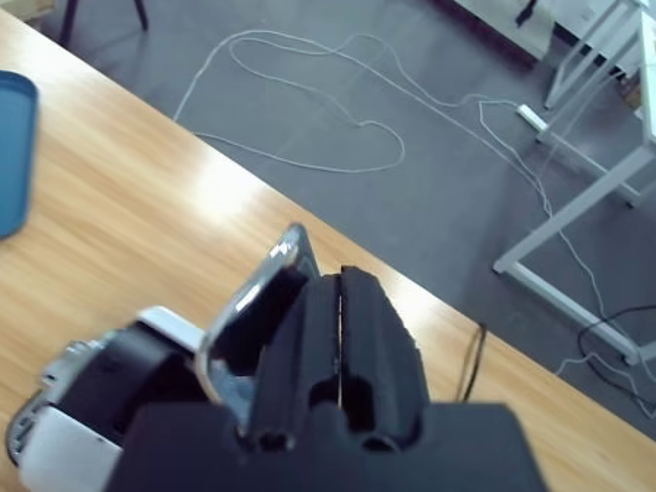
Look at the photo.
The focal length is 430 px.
(1) Under 6 metres from the camera, pixel 363,47?
Solution: yes
(2) Find the depth of pixel 322,208. Answer in a sentence.
Solution: I'd estimate 1.68 metres.
(3) Say the depth of pixel 353,147. Tell me briefly.
Solution: Approximately 1.97 metres.
(4) Pixel 180,28 is how far from the camera? Answer in a sentence.
Solution: That's 2.00 metres.
